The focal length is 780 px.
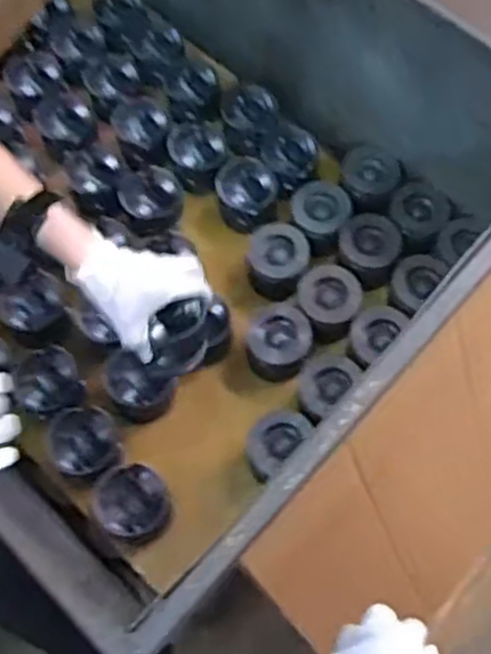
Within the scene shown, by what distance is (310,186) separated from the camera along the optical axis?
3.778 ft

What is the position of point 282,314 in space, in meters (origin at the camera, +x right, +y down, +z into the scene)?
(0.052, -0.018, 1.079)

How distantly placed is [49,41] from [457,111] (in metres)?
0.712

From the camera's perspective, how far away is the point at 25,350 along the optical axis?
111.2 centimetres

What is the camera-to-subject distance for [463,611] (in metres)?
1.216

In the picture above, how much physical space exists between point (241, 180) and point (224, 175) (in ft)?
0.090

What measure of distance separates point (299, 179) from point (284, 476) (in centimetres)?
58.2

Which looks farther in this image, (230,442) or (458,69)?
(230,442)

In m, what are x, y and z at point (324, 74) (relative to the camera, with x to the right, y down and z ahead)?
(0.121, -0.385, 1.158)

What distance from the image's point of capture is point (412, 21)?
3.064 ft

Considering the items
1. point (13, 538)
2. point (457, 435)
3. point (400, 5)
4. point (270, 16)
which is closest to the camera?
point (13, 538)

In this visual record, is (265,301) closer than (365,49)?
No

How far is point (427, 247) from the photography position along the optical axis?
3.800 feet

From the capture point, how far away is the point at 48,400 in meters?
1.076

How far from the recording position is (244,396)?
113.4 cm

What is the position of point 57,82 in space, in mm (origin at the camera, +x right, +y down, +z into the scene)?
(-310, -404, 1271)

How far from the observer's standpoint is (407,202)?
114.9 cm

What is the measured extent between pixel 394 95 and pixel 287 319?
0.353 m

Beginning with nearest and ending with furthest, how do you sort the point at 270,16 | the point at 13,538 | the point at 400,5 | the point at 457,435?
the point at 13,538
the point at 400,5
the point at 457,435
the point at 270,16

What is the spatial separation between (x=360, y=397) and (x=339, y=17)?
0.582m

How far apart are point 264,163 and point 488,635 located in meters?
0.803

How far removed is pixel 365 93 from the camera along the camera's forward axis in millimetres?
1117

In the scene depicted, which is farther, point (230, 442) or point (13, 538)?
point (230, 442)
